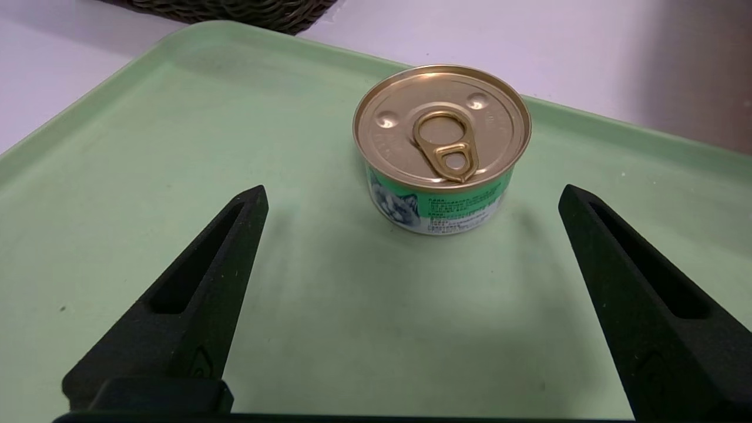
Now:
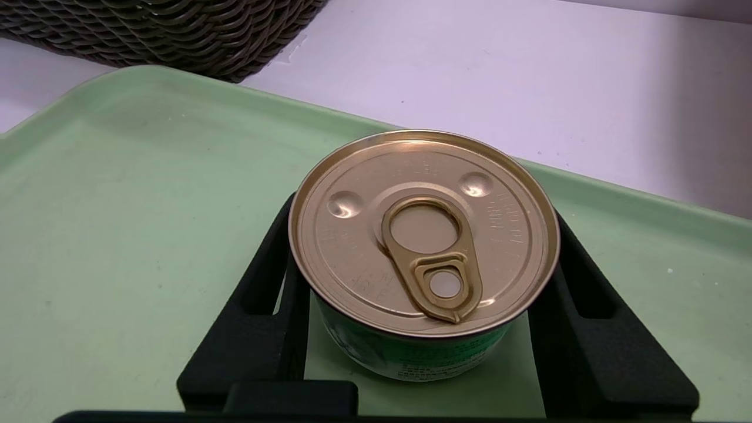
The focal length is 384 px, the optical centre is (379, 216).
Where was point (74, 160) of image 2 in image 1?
[170, 93]
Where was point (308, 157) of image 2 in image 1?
[352, 93]
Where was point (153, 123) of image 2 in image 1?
[227, 66]
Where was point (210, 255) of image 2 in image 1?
[283, 160]
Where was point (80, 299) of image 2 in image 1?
[191, 187]
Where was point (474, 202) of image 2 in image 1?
[476, 113]
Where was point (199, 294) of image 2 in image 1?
[277, 185]
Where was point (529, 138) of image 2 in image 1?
[527, 82]
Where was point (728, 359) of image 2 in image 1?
[655, 229]
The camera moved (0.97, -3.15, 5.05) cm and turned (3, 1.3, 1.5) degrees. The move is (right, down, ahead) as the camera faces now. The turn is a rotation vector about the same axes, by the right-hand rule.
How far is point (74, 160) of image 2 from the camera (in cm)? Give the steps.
Match in image 1: (170, 93)
Lens distortion: small
Corrected for the turn = (170, 93) rotated by (-3, -1.3, -1.5) degrees = (159, 119)
Shift in x = 159 - 74 = 85 px
Pixels from centre = 159 - 379 = -220 px
Depth = (focal length · move right - pixels from centre · move ahead) / shift = (384 · 0.97 - (-220) · 5.05) / 85 = (372.48 - (-1111)) / 85 = 1483.48 / 85 = 17.5 cm
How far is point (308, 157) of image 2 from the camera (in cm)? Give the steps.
Match in image 1: (352, 93)
Lens distortion: small
Corrected for the turn = (352, 93) rotated by (-3, -1.3, -1.5) degrees = (341, 115)
Shift in y = 115 - 157 = -42 px
Pixels from centre = 115 - 216 = -101 px
Depth = (focal length · move down - pixels from centre · move ahead) / shift = (384 · (-3.15) - (-101) · 5.05) / (-42) = (-1209.6 - (-510.05)) / (-42) = -699.55 / (-42) = 16.7 cm
